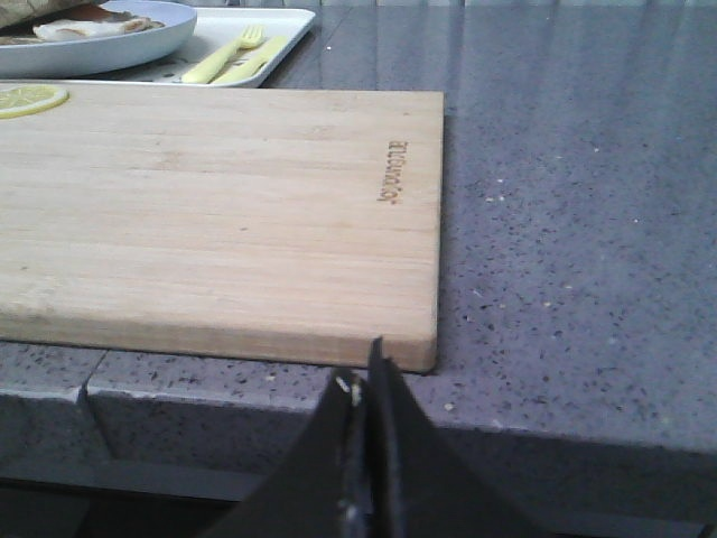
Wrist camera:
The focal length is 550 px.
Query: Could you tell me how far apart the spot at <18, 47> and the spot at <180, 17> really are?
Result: roughly 19.0 cm
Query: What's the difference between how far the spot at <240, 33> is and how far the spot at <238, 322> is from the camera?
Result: by 35.5 cm
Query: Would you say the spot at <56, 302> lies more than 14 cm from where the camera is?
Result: yes
